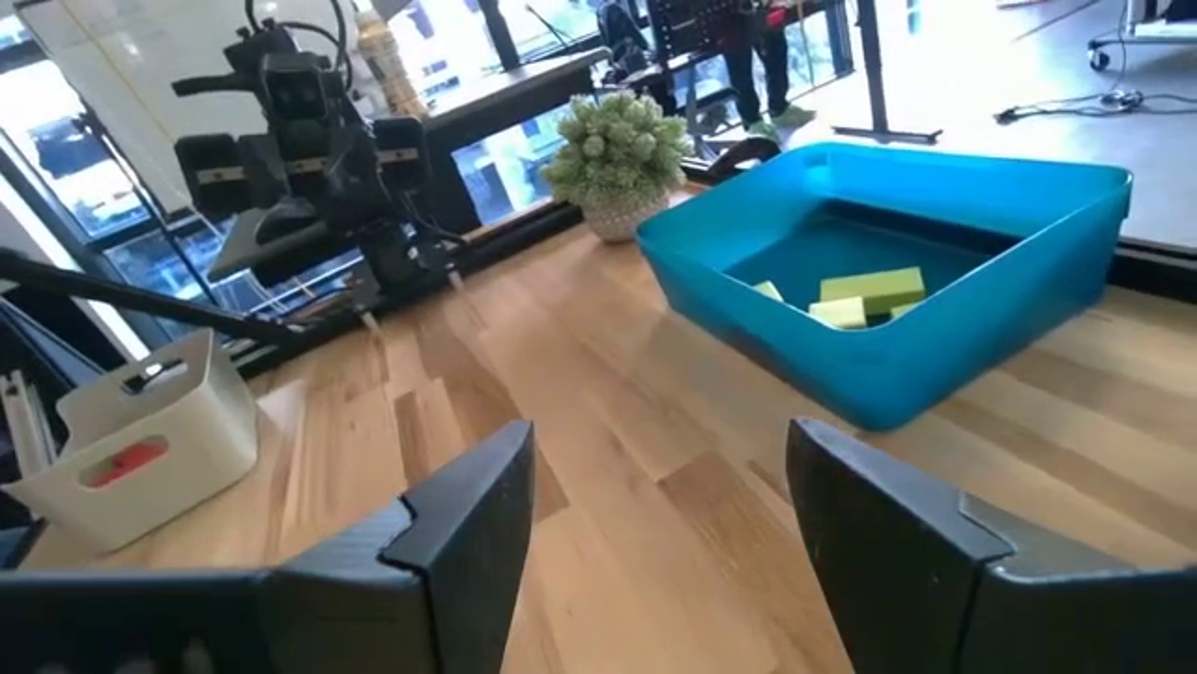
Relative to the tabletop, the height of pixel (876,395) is 2.9 centimetres.
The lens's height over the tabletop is 22.7 centimetres.
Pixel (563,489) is 0.0 centimetres above the tabletop.
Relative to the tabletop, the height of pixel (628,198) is 5.4 centimetres.
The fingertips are 15.7 centimetres off the tabletop.
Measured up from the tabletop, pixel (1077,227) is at 6.2 centimetres.
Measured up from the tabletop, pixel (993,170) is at 6.1 centimetres.
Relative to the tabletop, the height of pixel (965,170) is 5.8 centimetres.
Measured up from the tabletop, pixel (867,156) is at 5.8 centimetres.
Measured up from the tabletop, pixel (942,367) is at 2.5 centimetres.
